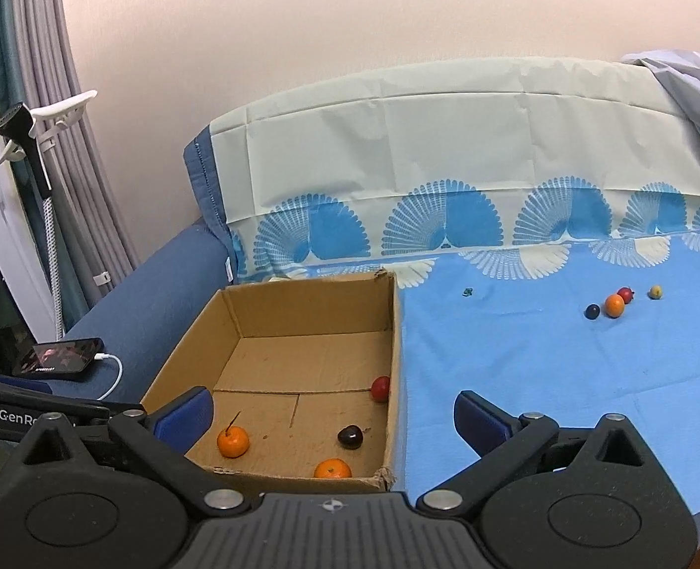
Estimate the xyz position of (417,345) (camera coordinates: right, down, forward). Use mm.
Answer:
(108, 97, 583)

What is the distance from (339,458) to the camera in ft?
1.27

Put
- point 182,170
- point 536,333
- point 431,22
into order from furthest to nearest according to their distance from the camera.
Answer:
point 182,170 → point 431,22 → point 536,333

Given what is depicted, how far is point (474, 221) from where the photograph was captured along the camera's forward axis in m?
0.79

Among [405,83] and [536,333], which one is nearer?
[536,333]

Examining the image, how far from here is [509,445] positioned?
0.07 m

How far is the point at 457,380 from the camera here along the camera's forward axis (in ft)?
1.63

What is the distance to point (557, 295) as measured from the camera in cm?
61.3

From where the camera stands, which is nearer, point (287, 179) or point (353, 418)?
point (353, 418)

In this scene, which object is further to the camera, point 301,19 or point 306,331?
point 301,19

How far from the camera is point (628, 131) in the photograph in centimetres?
66.5

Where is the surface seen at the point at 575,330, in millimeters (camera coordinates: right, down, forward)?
(368, 70, 523)

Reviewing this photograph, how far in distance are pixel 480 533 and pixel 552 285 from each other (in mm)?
701

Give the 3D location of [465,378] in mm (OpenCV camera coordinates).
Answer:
(164, 130, 496)

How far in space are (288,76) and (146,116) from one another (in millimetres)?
462

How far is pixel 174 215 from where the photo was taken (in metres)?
1.07

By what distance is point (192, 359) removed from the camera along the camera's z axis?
483 mm

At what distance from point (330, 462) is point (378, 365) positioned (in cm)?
19.5

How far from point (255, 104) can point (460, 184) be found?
0.50 m

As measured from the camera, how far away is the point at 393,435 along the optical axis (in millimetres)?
286

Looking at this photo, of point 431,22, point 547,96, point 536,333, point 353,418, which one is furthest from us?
point 431,22

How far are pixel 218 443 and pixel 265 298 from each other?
0.26 m

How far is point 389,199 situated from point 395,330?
455mm
